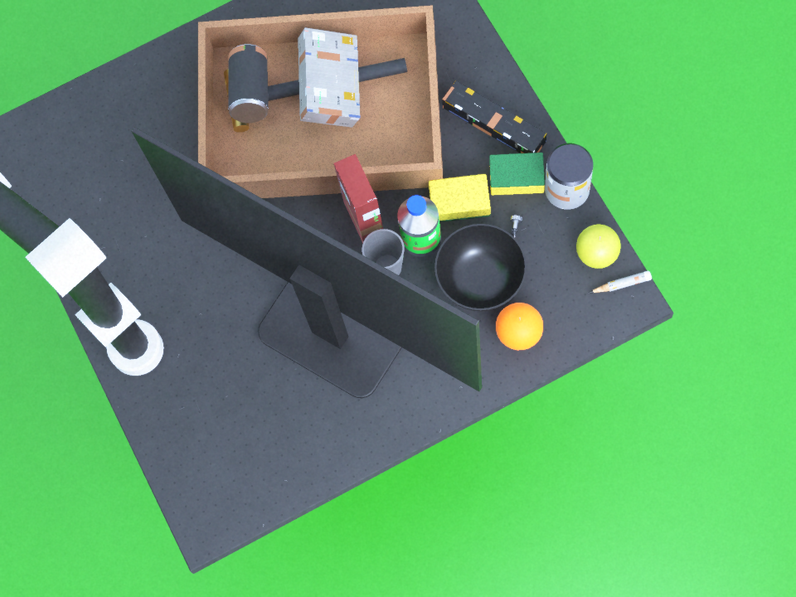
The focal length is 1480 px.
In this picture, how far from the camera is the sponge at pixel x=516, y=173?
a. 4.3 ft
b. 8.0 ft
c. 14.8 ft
b
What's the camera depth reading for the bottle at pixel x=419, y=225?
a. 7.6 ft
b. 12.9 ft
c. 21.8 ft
a
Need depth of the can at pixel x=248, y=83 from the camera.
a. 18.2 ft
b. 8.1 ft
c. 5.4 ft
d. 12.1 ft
b
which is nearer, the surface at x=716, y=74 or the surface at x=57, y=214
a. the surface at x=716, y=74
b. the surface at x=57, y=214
b
